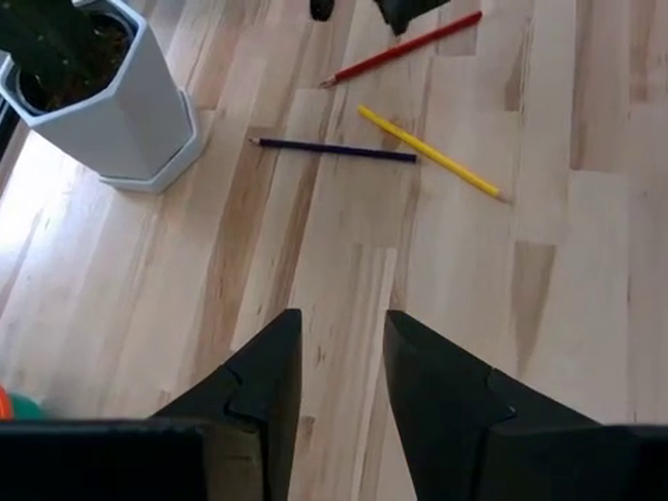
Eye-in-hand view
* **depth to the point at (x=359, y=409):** 367 millimetres
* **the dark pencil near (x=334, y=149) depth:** 446 millimetres
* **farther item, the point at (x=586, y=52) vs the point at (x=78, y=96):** the point at (x=586, y=52)
